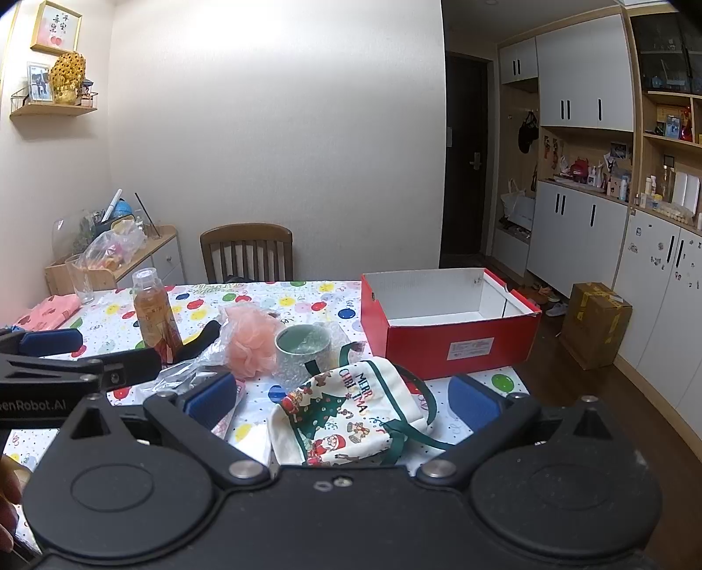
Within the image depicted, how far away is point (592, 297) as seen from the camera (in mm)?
1463

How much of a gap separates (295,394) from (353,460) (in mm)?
104

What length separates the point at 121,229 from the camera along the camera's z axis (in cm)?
100.7

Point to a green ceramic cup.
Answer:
[303, 349]

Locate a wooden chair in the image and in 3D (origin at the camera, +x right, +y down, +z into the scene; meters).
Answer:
(247, 252), at (-0.449, -0.221, 1.474)

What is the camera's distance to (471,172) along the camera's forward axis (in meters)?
2.922

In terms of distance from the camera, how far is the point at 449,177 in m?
2.927

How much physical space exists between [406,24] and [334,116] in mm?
597

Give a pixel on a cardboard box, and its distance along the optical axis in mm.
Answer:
[595, 322], 1442 mm

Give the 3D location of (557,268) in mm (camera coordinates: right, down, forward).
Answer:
(1633, -241, 2108)

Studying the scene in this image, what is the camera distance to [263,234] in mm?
1396

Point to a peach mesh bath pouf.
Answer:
[250,340]

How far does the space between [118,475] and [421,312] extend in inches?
26.50

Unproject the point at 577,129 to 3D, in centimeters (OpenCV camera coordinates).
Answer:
(167.2, -122.1, 165.4)

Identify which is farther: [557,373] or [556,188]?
[556,188]

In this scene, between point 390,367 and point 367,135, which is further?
point 367,135

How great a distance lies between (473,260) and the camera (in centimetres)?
314.0

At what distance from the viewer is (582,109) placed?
1.486 metres

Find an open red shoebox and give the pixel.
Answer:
(443, 320)

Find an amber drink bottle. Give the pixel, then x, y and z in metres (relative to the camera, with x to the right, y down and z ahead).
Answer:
(156, 316), at (-0.302, 0.026, 0.467)

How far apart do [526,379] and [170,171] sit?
6.812ft

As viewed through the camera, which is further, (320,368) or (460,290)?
(460,290)

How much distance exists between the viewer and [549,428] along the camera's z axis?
0.075 metres
